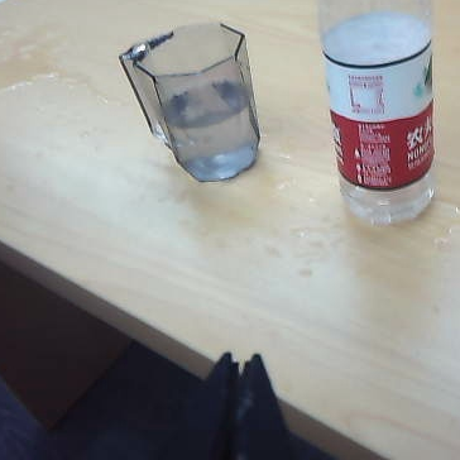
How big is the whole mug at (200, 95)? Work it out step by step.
Real size ≈ 12.2 cm
Edge pixels: (174, 30), (234, 176)
Size in pixels = √((234 - 174)² + (176 - 30)²) = 158 px
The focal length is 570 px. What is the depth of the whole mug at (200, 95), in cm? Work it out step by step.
Distance = focal length × real size / size in pixels = 570 × 12.2 / 158 = 44.0 cm
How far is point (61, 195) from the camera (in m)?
0.467
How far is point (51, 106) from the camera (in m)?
0.587
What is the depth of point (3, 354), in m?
1.036
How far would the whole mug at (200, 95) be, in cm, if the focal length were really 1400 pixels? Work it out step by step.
Distance = focal length × real size / size in pixels = 1400 × 12.2 / 158 = 108.1 cm
